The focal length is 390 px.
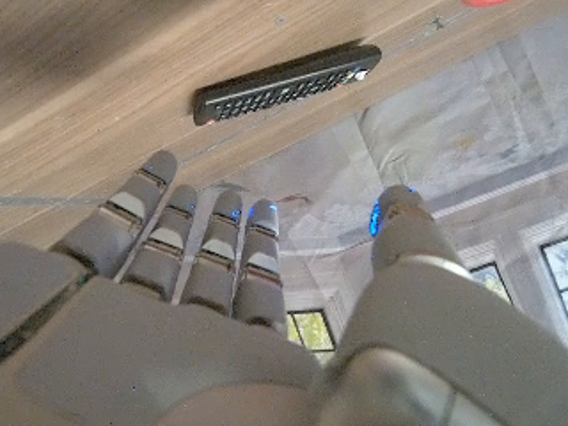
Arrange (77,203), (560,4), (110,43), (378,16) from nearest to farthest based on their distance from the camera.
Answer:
(110,43), (378,16), (77,203), (560,4)

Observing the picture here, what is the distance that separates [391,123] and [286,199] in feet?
0.692

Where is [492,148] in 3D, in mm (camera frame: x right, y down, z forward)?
(323, -94, 678)

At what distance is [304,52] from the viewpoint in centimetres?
32.3

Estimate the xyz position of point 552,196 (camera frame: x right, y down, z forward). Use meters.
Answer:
(0.402, -0.023, 0.666)

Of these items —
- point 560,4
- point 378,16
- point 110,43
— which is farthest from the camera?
point 560,4

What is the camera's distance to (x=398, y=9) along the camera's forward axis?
337 millimetres

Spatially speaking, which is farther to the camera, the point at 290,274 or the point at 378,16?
the point at 290,274

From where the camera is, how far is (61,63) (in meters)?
0.183

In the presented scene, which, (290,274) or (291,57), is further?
(290,274)

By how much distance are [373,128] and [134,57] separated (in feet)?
1.786

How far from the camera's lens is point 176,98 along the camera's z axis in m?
0.290

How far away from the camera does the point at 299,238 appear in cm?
71.1

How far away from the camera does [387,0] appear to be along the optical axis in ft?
1.015

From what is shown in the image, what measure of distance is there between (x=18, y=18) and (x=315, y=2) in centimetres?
17.4

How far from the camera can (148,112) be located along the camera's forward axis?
0.948 feet

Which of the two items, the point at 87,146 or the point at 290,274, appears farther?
the point at 290,274

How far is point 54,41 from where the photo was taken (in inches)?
6.56

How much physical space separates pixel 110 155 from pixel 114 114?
0.079 m

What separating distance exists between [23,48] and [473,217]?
665 millimetres

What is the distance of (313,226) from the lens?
27.88 inches

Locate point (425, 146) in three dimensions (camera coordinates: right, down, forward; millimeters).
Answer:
(226, -101, 691)

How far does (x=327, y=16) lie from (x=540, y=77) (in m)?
0.534
